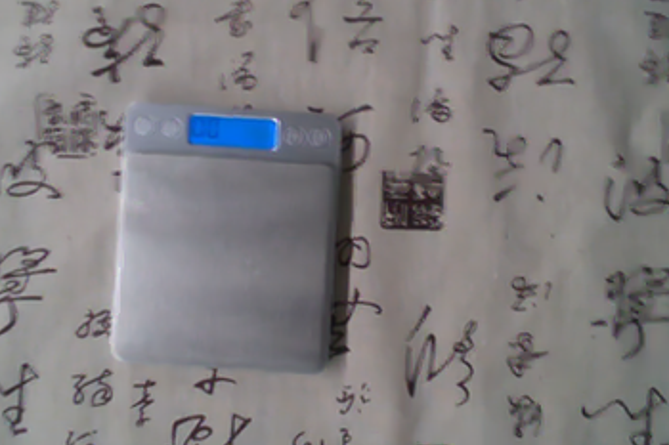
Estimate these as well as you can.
Q: Need depth of the scale from the camera. Use cm. A rough figure will do.
A: That's 41 centimeters.
Q: Not the length, the width: how wide is the scale? Use cm. A rough figure will do.
A: Around 10 centimeters across.
